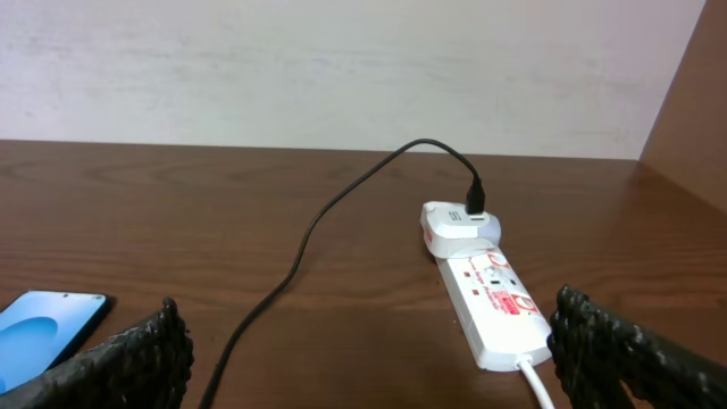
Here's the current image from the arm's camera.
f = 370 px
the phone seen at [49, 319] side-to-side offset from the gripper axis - left 24 cm
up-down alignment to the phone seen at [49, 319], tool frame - down 13 cm
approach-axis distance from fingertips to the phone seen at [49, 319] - 15 cm
